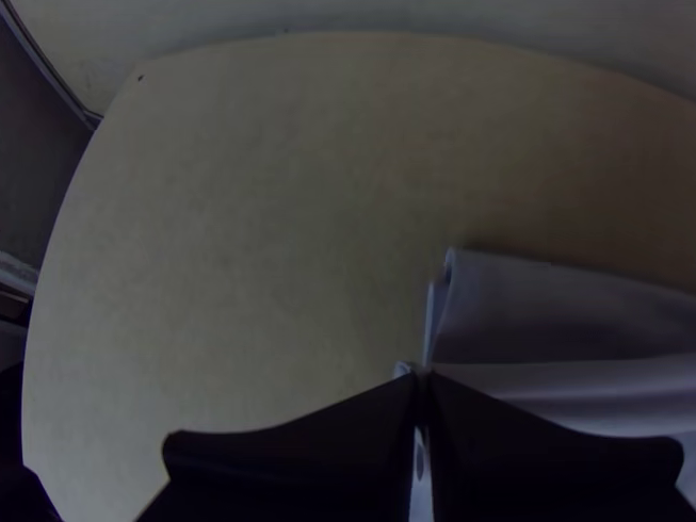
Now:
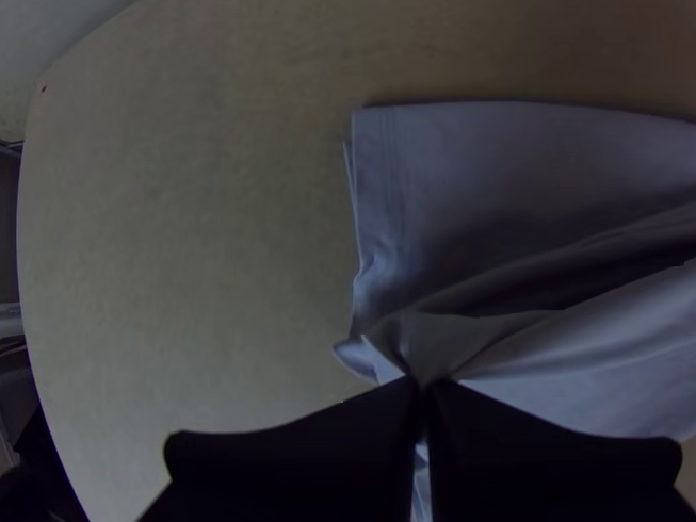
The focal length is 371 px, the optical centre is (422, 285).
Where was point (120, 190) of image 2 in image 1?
[191, 236]
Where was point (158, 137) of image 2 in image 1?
[250, 201]
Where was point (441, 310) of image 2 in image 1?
hidden
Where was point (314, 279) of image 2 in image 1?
hidden
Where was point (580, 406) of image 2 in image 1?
out of view
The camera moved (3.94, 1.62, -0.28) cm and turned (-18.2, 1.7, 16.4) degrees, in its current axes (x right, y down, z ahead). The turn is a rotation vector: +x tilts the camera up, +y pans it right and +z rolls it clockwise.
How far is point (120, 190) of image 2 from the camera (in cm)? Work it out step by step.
Match in image 1: (191, 236)
Lens distortion: too large to triangulate
Estimated depth ≈ 16.3 cm
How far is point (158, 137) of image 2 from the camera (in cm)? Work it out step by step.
Match in image 1: (250, 201)
Lens distortion: too large to triangulate
Estimated depth ≈ 16.3 cm
